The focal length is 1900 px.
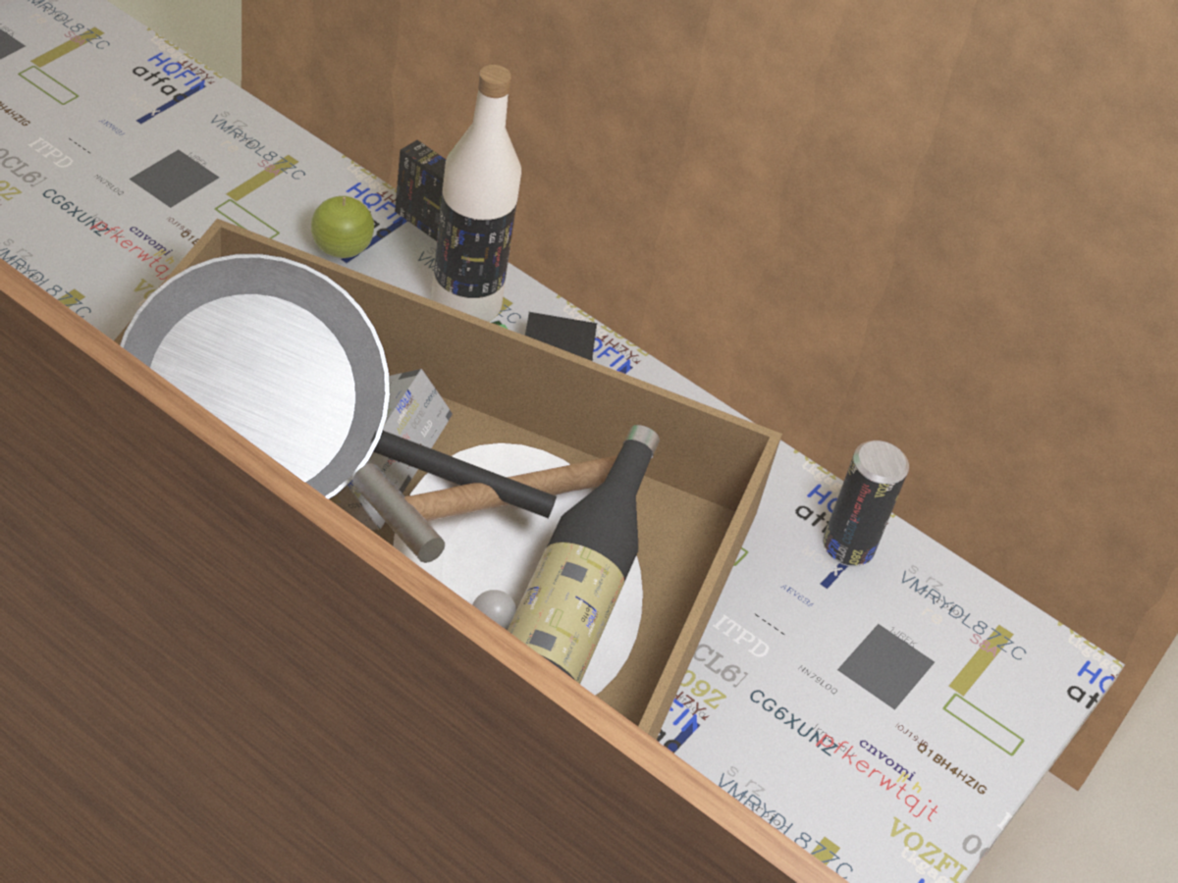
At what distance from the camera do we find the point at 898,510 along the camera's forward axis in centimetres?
238.7

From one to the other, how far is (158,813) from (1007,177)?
107.6 centimetres

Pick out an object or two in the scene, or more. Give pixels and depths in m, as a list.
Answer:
- pan (290, 371): 1.732 m
- can (865, 502): 1.792 m

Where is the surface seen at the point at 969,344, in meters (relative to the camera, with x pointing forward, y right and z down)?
(2.165, 0.432, -0.110)

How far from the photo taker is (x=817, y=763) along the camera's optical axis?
5.598ft

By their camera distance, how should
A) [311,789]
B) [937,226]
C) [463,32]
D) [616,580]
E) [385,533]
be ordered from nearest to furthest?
[311,789]
[616,580]
[385,533]
[937,226]
[463,32]

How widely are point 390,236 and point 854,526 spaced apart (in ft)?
2.042

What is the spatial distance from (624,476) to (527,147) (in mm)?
852

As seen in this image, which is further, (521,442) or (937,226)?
(937,226)

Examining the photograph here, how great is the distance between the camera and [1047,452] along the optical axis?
7.151ft

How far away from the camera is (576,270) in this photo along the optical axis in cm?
252.4

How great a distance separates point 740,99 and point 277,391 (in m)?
0.731

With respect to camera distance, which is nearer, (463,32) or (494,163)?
(494,163)

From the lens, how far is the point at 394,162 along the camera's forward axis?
264.2 cm

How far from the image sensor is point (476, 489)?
1.682 metres

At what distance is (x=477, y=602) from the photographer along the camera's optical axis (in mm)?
1648

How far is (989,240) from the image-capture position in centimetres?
206.7

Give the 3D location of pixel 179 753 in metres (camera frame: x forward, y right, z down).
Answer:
(1.504, -0.324, 0.247)
